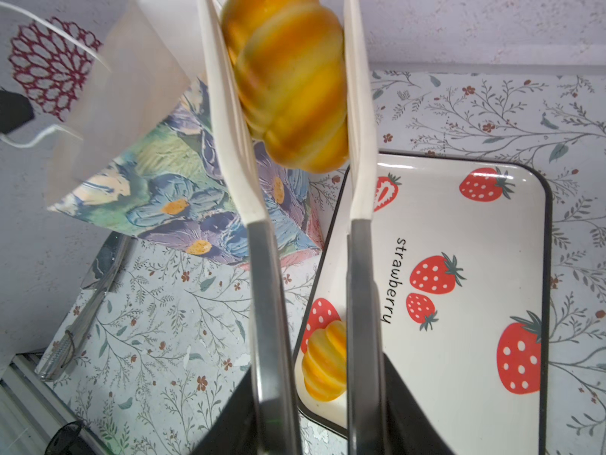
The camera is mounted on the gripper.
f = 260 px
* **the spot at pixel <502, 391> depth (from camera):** 10.1 in
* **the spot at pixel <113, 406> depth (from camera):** 16.9 in
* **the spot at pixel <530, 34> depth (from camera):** 14.2 in
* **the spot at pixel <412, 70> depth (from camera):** 17.5 in
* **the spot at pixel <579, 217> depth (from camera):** 11.1 in
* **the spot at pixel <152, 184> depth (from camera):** 7.5 in
